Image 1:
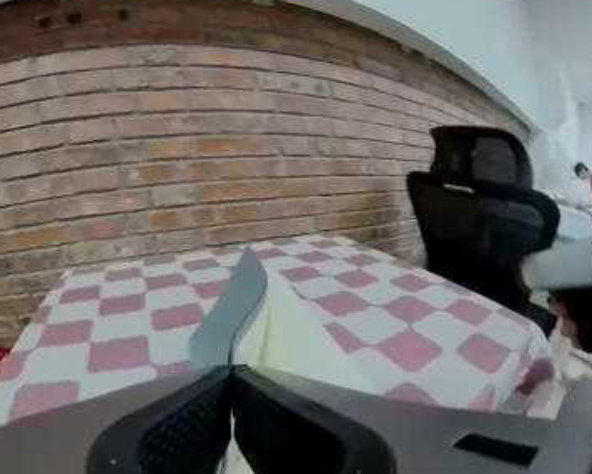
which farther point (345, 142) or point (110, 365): Point (345, 142)
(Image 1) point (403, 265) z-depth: 60 cm
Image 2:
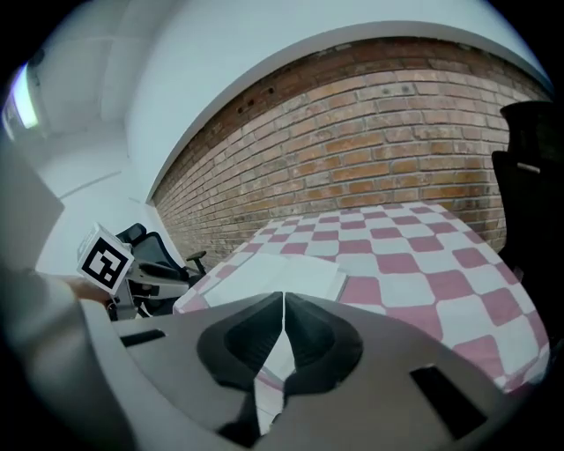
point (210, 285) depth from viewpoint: 34 cm
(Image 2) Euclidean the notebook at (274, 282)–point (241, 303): 22 cm
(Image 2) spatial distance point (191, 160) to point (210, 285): 99 cm
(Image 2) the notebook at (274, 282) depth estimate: 28 cm
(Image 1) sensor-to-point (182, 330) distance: 32 cm
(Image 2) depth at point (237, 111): 55 cm
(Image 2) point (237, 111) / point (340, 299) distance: 88 cm
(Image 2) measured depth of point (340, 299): 20 cm
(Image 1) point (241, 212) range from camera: 66 cm
